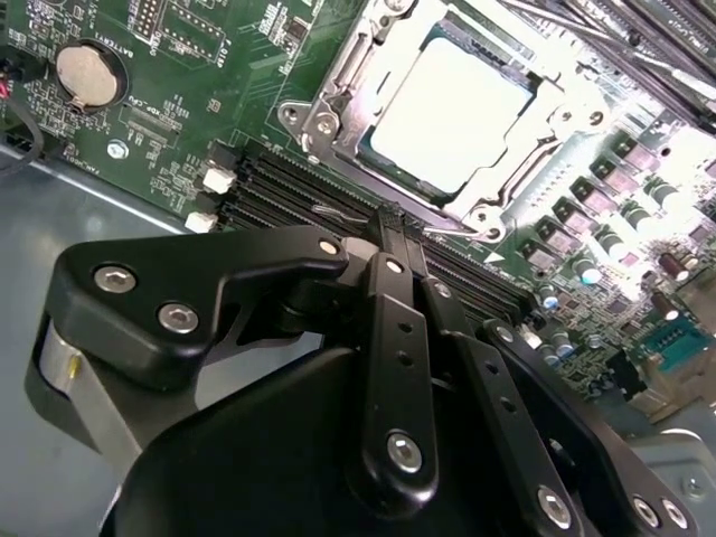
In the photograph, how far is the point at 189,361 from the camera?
69mm

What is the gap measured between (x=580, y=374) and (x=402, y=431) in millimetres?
201

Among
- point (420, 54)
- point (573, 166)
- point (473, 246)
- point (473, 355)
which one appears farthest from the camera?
point (473, 246)

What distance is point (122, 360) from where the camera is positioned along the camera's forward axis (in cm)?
6.8

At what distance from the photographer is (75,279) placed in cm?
6.9

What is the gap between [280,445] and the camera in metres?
0.063

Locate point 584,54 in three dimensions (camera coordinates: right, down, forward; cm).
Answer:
(7.5, -7.0, 14.5)

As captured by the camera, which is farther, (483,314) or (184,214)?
(483,314)

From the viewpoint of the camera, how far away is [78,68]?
0.487ft

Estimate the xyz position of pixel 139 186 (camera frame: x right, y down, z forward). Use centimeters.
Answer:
(-8.8, -3.3, 17.9)

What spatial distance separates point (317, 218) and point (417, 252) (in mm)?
56

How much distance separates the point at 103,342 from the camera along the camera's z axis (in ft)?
0.223

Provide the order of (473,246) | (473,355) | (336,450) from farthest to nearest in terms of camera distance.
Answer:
(473,246), (473,355), (336,450)

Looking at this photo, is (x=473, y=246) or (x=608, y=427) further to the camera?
(x=473, y=246)

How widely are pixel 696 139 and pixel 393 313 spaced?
0.477 ft

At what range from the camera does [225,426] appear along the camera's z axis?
62mm

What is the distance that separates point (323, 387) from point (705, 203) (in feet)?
0.589

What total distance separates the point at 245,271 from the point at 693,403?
211mm

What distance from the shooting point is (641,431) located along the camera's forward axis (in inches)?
8.19

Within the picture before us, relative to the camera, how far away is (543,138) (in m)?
0.159

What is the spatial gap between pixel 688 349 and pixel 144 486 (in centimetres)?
23.6

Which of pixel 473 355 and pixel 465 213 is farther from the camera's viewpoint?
pixel 465 213

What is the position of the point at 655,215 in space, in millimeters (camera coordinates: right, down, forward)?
(120, -20, 176)
